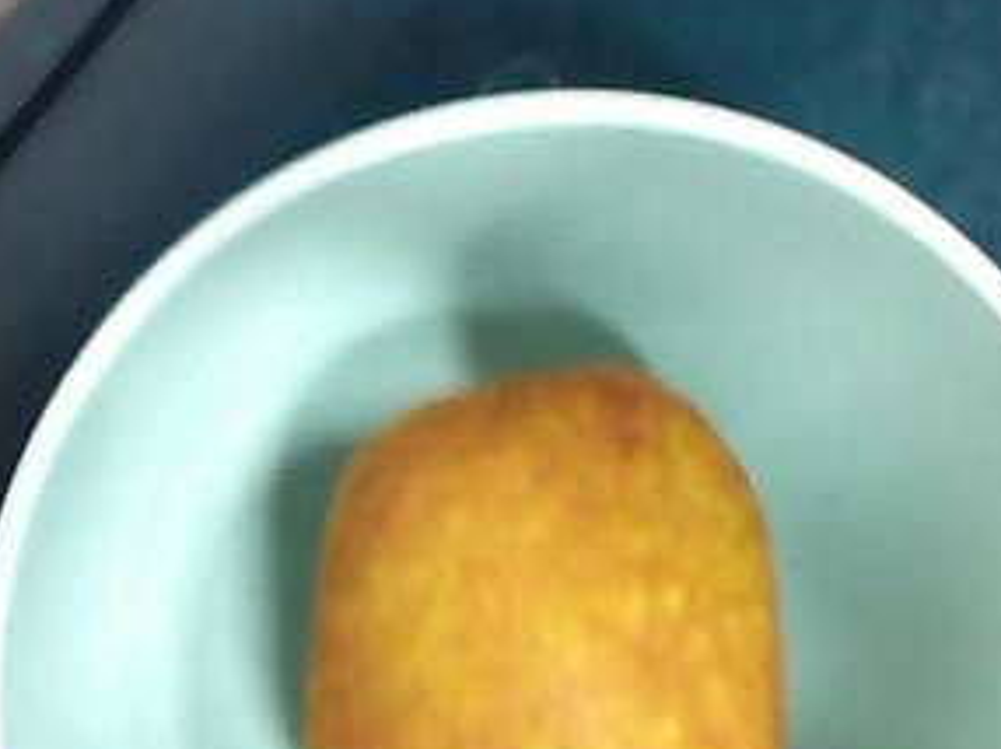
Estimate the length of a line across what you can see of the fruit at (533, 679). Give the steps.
Actual size ≈ 5.5 cm
Endpoints: (309, 679), (785, 679)
Size in the image = 785 - 309 = 476 px
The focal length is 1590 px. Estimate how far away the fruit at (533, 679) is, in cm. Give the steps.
Depth = focal length · actual size / size in the image = 1590 · 5.5 / 476 = 18.4 cm
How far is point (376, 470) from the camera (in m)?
0.185
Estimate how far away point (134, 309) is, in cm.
17.2
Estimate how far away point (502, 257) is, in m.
0.203
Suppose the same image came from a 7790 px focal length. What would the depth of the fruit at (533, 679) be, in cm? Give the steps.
Depth = focal length · actual size / size in the image = 7790 · 5.5 / 476 = 90.0 cm
